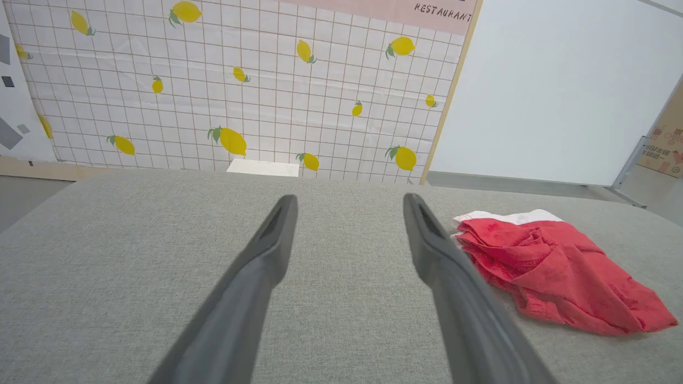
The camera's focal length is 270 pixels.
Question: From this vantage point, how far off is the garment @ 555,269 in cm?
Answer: 24.3 centimeters.

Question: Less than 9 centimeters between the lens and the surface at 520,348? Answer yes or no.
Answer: Yes.

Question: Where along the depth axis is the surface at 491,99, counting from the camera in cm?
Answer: 105.8 centimeters.

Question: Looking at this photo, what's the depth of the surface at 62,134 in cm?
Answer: 80.2 centimeters.

